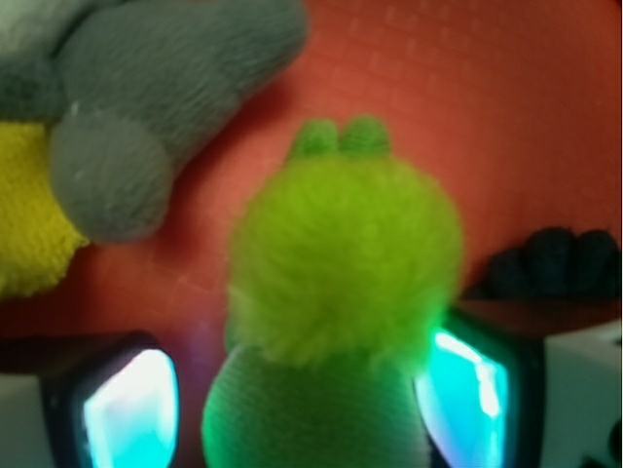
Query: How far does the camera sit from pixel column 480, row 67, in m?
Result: 0.086 metres
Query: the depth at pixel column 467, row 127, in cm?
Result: 8.3 centimetres
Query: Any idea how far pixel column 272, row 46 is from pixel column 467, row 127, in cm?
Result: 5.6 centimetres
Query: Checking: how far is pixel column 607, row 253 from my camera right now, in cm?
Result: 6.0 centimetres
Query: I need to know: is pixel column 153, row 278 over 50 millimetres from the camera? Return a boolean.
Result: True
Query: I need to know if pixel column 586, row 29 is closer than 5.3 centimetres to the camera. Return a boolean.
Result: False
